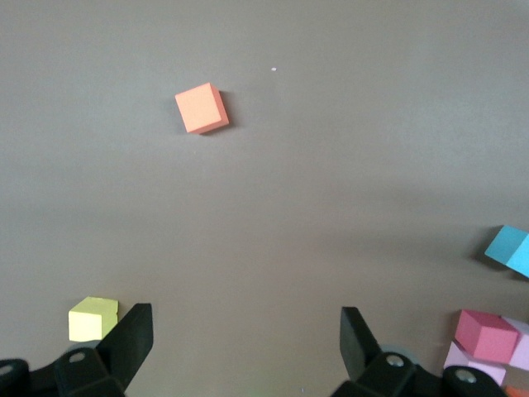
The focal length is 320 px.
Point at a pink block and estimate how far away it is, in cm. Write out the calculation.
Location: (483, 334)
Edge pixels: (480, 359), (492, 314)
Span in pixels = sqrt((492 - 480)**2 + (359 - 314)**2) = 47 px
True span ~ 8.3 cm
Distance = focal length * true span / span in pixels = 320 * 8.3 / 47 = 56.5 cm
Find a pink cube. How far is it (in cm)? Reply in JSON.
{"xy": [515, 361], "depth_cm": 53.6}
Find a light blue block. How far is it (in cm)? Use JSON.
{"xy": [507, 248], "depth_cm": 52.0}
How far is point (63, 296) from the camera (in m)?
0.643
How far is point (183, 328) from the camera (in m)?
0.635
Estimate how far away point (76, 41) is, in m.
0.555
